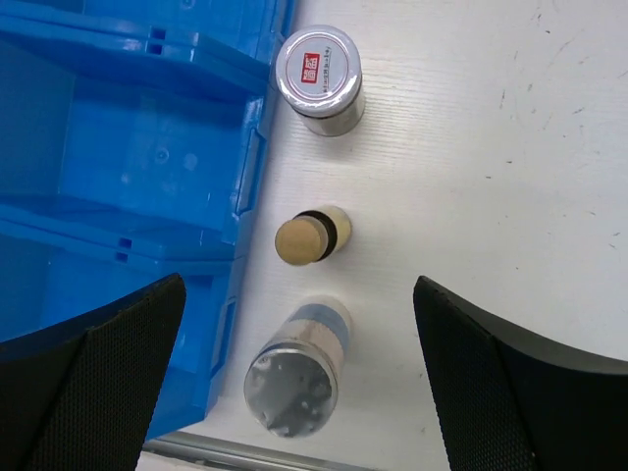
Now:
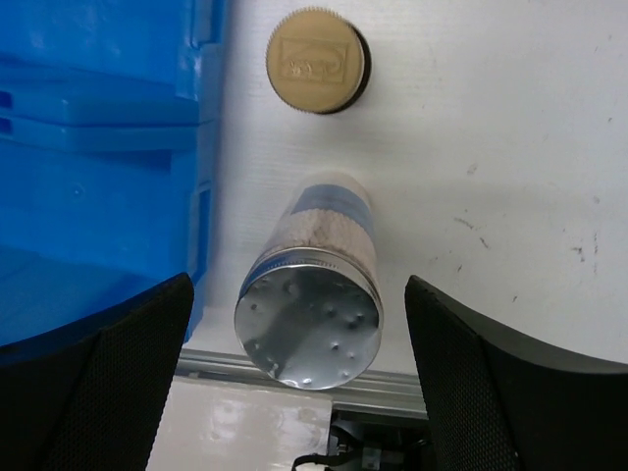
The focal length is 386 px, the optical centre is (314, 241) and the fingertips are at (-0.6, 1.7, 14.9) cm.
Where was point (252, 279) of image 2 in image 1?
[256, 359]
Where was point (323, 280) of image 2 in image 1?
[301, 362]
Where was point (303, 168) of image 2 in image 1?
[303, 291]
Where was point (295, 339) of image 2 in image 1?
[280, 400]
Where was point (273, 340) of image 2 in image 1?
[266, 399]
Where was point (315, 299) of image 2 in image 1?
[295, 374]
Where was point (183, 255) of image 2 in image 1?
[210, 349]
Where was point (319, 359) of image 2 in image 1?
[294, 414]
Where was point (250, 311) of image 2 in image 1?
[253, 380]
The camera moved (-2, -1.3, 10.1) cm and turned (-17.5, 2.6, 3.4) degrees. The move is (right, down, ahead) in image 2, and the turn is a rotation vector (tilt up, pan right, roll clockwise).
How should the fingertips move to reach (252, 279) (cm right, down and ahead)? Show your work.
In image 1: (256, 359)
Lens distortion: small
Without the rotation = (256, 359) rotated by (17.5, -2.6, -3.4) degrees = (244, 242)
Disparity in y = 242 - 279 = -37 px
Pixels from centre = 242 - 241 = 1 px
Depth = (focal length · move down - pixels from centre · move ahead) / disparity = (386 · (-1.3) - 1 · 10.1) / (-37) = (-501.8 - 10.1) / (-37) = -511.9 / (-37) = 13.8 cm
Right of the camera = (x - centre x) · depth / focal length = (252 - 314) · 13.8 / 386 = -2.2 cm
Down from the camera = (y - centre y) · depth / focal length = (279 - 241) · 13.8 / 386 = 1.4 cm
From the fingertips = (right, down, depth) - fingertips = (-2.2, 1.4, 13.8) - (-0.6, 1.7, 14.9) = (-1.6, -0.3, -1.1) cm
Is that point where the fingertips would close? maybe
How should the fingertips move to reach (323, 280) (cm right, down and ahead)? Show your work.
In image 1: (301, 362)
Lens distortion: small
Without the rotation = (301, 362) rotated by (17.5, -2.6, -3.4) degrees = (288, 242)
Disparity in y = 242 - 280 = -38 px
Pixels from centre = 242 - 241 = 1 px
Depth = (focal length · move down - pixels from centre · move ahead) / disparity = (386 · (-1.3) - 1 · 10.1) / (-38) = (-501.8 - 10.1) / (-38) = -511.9 / (-38) = 13.5 cm
Right of the camera = (x - centre x) · depth / focal length = (323 - 314) · 13.5 / 386 = 0.3 cm
Down from the camera = (y - centre y) · depth / focal length = (280 - 241) · 13.5 / 386 = 1.4 cm
From the fingertips = (right, down, depth) - fingertips = (0.3, 1.4, 13.5) - (-0.6, 1.7, 14.9) = (0.9, -0.3, -1.4) cm
Is that point where the fingertips would close? maybe
